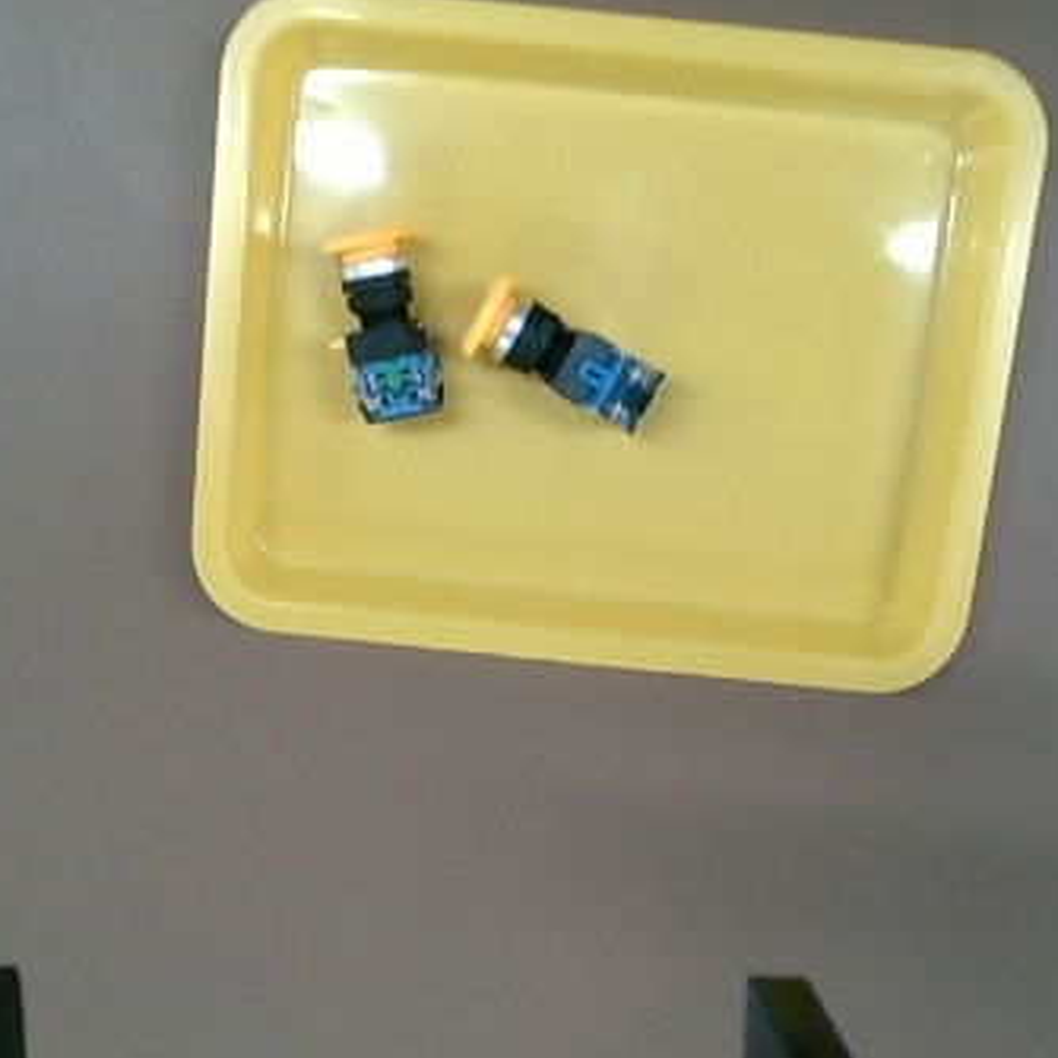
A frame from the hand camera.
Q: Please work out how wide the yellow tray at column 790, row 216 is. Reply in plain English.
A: The breadth of the yellow tray at column 790, row 216 is about 34.1 cm.
